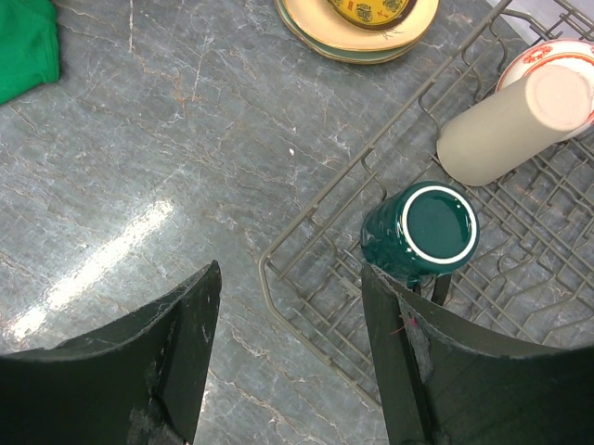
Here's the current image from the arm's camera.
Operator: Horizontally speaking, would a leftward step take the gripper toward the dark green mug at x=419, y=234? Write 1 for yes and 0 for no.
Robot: 0
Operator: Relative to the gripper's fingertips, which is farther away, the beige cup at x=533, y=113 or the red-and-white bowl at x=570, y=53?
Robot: The red-and-white bowl.
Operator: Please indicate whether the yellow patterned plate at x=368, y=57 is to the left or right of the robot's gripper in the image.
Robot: Right.
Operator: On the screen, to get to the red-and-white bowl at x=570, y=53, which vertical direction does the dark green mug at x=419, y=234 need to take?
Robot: Up.
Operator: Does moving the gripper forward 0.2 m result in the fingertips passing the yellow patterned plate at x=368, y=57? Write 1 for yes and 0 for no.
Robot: 0
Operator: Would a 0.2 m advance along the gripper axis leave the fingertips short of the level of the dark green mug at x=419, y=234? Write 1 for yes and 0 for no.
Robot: 0
